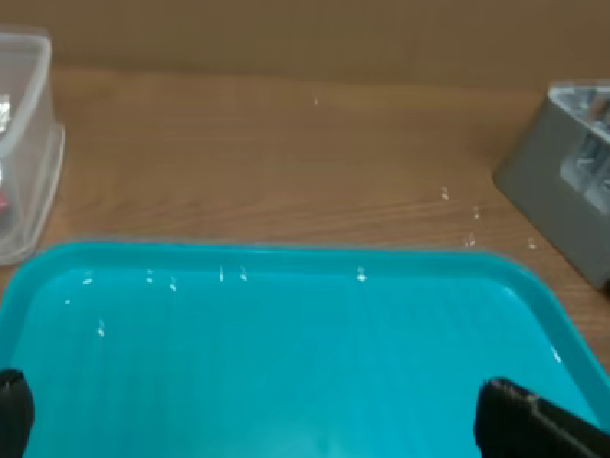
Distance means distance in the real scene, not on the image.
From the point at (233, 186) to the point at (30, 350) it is twenty-three centimetres.
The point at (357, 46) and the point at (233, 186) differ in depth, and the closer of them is the point at (233, 186).
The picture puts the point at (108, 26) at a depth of fifty-four centimetres.
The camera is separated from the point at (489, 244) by forty-five centimetres.
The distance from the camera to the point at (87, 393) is twenty-seven centimetres.
